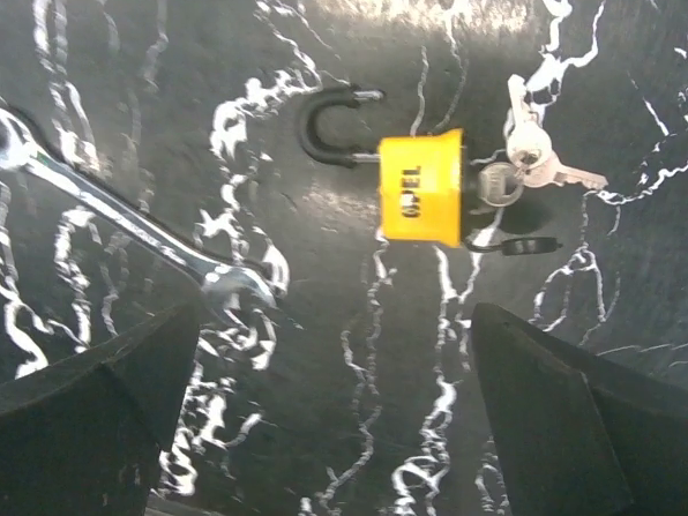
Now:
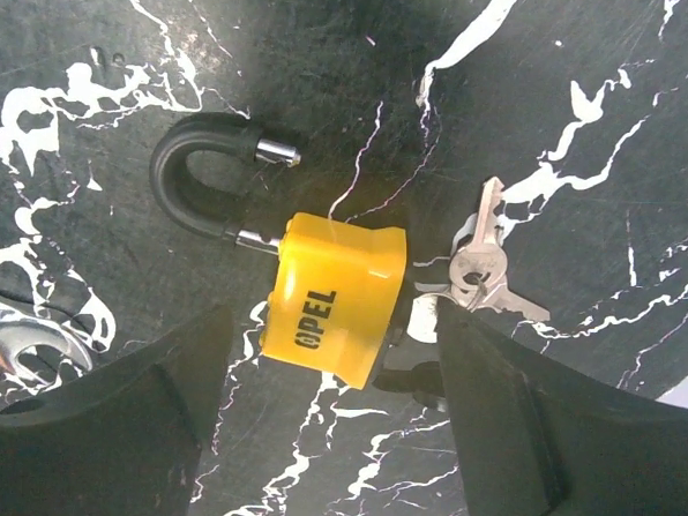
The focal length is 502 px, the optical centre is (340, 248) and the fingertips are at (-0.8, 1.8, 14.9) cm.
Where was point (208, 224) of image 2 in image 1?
[334, 155]
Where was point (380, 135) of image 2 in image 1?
[429, 70]
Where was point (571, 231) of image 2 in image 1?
[591, 101]
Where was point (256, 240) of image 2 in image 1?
[366, 156]
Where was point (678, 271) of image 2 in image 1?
out of view
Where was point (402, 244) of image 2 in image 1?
[458, 131]
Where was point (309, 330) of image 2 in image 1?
[410, 201]
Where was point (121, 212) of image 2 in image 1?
[283, 172]
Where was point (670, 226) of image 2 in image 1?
[670, 74]
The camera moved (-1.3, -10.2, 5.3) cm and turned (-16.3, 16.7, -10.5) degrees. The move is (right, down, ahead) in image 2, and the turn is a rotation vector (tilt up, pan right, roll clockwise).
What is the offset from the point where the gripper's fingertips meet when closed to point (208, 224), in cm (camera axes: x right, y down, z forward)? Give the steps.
Same point in image 1: (334, 155)
Lens distortion: small
Without the rotation = (334, 155) rotated by (16.3, -16.7, 10.5) degrees = (209, -28)
Shift in y = -28 - 224 = -252 px
Pixels from centre = -28 - 248 = -276 px
Depth = (focal length * move down - pixels from centre * move ahead) / shift = (502 * (-10.2) - (-276) * 5.3) / (-252) = (-5120.4 - (-1462.8)) / (-252) = -3657.6 / (-252) = 14.5 cm
Right of the camera = (x - centre x) * depth / focal length = (208 - 340) * 14.5 / 502 = -3.8 cm
Down from the camera = (y - centre y) * depth / focal length = (224 - 248) * 14.5 / 502 = -0.7 cm
From the fingertips = (right, down, depth) - fingertips = (-3.8, -0.7, 14.5) - (-0.8, 1.8, 14.9) = (-3.0, -2.5, -0.4) cm
Between the fingers? no
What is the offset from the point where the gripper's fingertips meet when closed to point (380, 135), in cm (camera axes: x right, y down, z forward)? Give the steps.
Same point in image 1: (429, 70)
Lens distortion: small
Without the rotation = (429, 70) rotated by (16.3, -16.7, 10.5) degrees = (333, -99)
Shift in y = -99 - 135 = -234 px
Pixels from centre = -99 - 248 = -347 px
Depth = (focal length * move down - pixels from centre * move ahead) / shift = (502 * (-10.2) - (-347) * 5.3) / (-234) = (-5120.4 - (-1839.1)) / (-234) = -3281.3 / (-234) = 14.0 cm
Right of the camera = (x - centre x) * depth / focal length = (380 - 340) * 14.0 / 502 = 1.1 cm
Down from the camera = (y - centre y) * depth / focal length = (135 - 248) * 14.0 / 502 = -3.2 cm
From the fingertips = (right, down, depth) - fingertips = (1.1, -3.2, 14.0) - (-0.8, 1.8, 14.9) = (1.9, -5.0, -0.9) cm
Between the fingers? no
